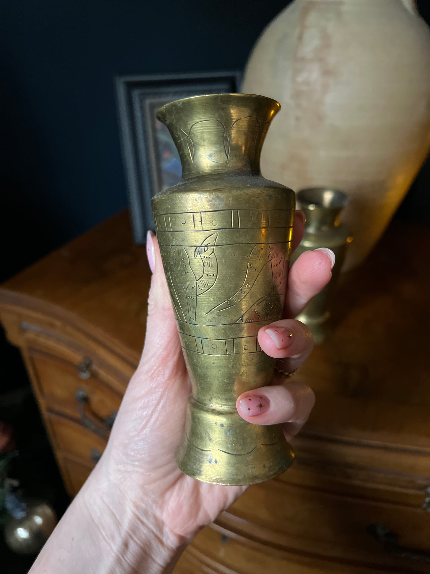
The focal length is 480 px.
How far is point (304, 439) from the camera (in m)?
0.238
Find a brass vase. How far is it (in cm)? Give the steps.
Location: (224, 278)
Endpoints: (221, 94), (233, 484)
Apparent size = √((233 - 221)² + (484 - 94)²) = 390 px
Physical size ≈ 15.3 cm
Depth = focal length × physical size / apparent size = 480 × 15.3 / 390 = 18.8 cm
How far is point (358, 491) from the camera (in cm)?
24.2
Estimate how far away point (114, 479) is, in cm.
26.0
